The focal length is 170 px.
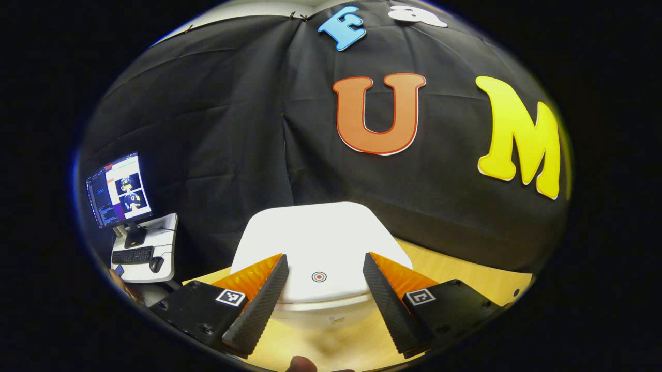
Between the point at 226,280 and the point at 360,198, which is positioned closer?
the point at 226,280

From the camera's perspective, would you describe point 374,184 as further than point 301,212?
Yes

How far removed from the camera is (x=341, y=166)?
552mm

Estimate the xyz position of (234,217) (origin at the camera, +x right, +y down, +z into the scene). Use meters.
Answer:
(-0.462, 0.147, 0.697)

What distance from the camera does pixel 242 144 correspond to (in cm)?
59.3

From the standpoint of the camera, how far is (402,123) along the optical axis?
0.379m

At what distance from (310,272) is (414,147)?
0.404 meters

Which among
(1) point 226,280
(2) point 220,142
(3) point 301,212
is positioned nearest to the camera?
(1) point 226,280

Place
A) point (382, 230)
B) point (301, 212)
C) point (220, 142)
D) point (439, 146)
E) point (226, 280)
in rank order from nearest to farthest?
point (226, 280)
point (382, 230)
point (301, 212)
point (439, 146)
point (220, 142)

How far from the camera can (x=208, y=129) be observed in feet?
1.626

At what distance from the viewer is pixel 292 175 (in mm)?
720

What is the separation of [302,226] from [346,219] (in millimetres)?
63

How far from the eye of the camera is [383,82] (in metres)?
0.365

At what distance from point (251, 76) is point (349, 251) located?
783mm

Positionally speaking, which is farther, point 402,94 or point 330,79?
point 330,79

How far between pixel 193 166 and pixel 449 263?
3.487 ft

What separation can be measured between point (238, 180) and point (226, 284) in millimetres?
665

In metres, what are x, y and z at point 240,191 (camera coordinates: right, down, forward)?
(-0.403, 0.005, 0.665)

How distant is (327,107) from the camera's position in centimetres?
50.4

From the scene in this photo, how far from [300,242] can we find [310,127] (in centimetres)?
51.4

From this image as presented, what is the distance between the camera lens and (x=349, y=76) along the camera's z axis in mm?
423

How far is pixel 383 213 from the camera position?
0.512 m

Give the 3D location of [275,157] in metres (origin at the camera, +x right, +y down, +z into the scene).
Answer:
(-0.238, -0.167, 0.680)
